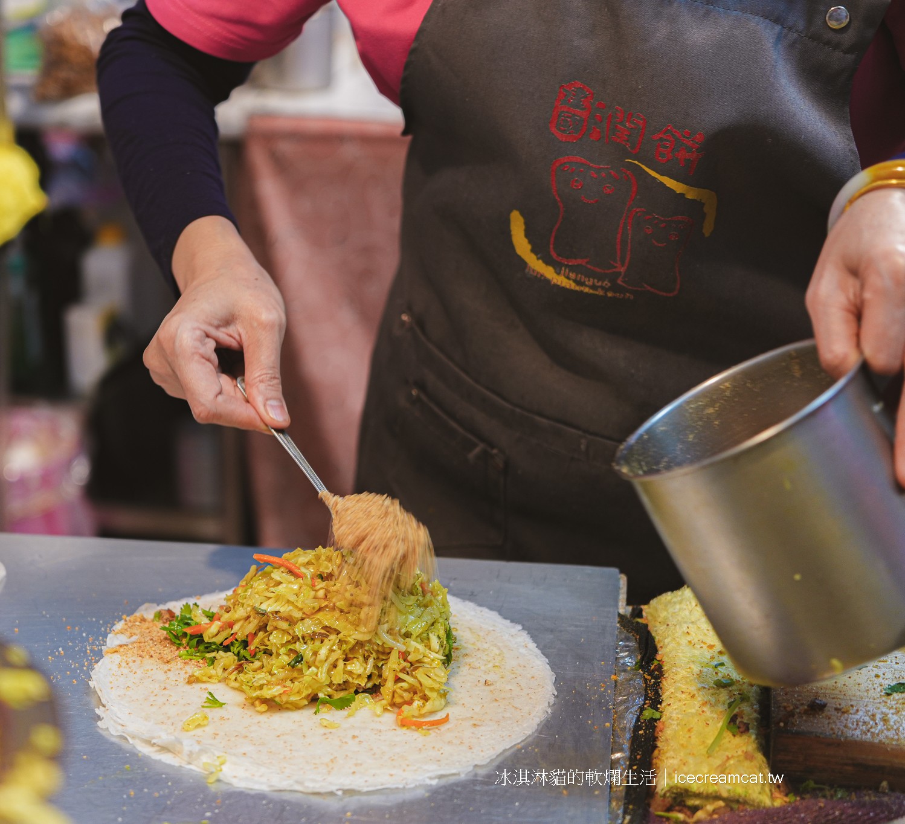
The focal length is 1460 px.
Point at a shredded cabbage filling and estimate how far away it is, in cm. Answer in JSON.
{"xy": [326, 640], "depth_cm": 89.5}
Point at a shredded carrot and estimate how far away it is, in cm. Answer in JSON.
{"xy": [283, 565], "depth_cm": 93.5}
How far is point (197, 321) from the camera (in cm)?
94.0
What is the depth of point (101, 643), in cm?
93.1
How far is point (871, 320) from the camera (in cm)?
73.0
